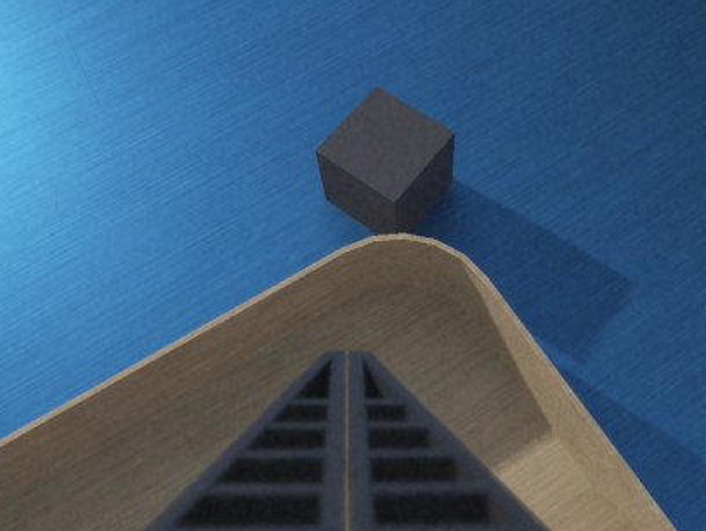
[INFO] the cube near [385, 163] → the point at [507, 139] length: 8.1 centimetres
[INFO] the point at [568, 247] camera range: 35.1 centimetres
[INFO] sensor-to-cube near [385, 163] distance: 32.7 centimetres
